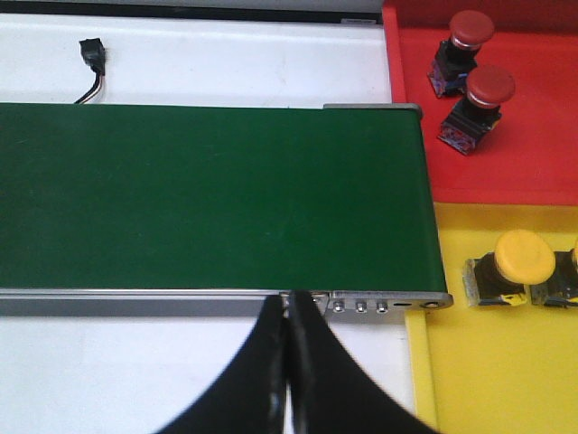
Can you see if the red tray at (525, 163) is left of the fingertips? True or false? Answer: False.
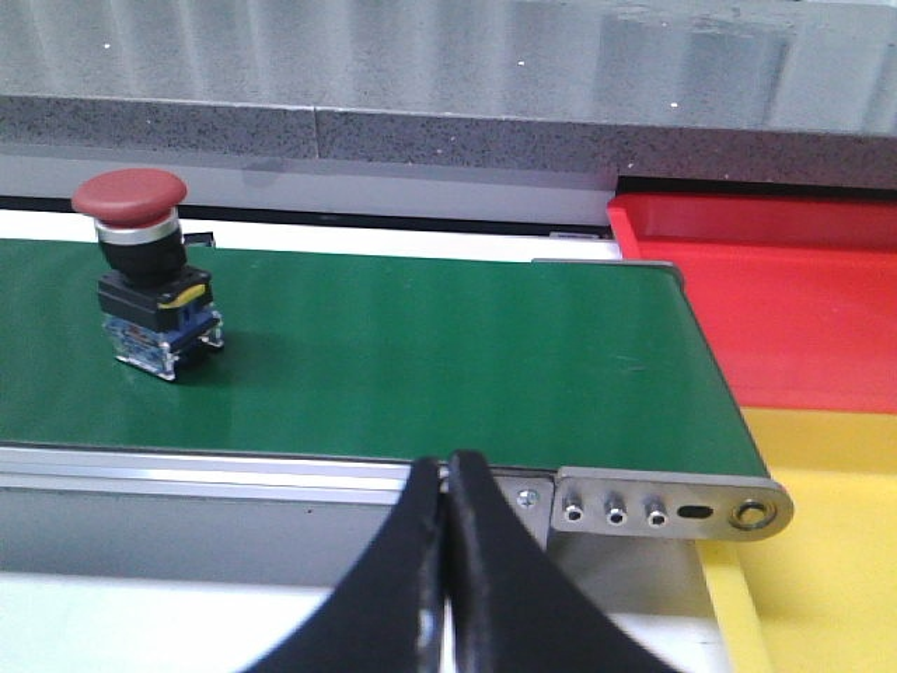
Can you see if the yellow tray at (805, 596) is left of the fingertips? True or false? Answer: False.
